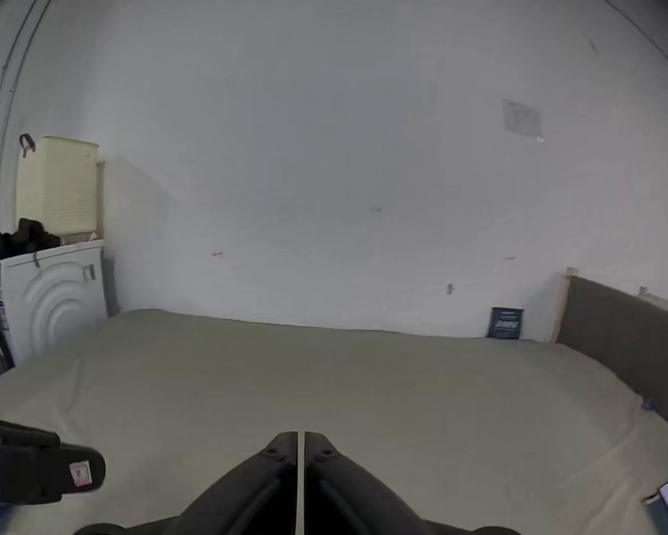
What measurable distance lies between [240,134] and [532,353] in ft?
4.778

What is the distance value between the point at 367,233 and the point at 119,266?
4.020ft

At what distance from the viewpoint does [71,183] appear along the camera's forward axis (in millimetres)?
852

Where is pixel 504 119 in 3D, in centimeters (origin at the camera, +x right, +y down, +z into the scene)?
(74.5, -66.6, 99.1)

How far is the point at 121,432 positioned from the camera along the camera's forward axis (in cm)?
35.8

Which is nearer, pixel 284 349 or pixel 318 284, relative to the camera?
pixel 284 349

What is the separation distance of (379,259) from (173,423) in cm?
89.6

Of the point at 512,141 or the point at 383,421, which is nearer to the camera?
the point at 383,421

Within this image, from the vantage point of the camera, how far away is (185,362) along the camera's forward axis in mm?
677

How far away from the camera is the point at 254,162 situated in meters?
1.071

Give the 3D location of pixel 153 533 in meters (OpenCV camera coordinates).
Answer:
(-0.042, 0.062, 0.035)

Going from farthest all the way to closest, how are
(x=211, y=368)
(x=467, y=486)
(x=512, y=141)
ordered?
(x=512, y=141), (x=211, y=368), (x=467, y=486)

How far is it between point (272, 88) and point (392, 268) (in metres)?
0.897

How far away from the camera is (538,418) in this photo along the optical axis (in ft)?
1.611

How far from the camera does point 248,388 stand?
59.2 cm

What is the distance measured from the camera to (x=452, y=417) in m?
0.525

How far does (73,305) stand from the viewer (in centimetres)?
82.8

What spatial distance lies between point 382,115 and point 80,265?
4.611ft

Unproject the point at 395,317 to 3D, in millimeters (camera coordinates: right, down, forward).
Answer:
(252, 199, 1120)

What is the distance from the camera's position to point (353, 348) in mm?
887

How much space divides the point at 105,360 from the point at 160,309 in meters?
0.579

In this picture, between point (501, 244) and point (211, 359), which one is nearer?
point (211, 359)

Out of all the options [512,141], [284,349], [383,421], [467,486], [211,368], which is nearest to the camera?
[467,486]
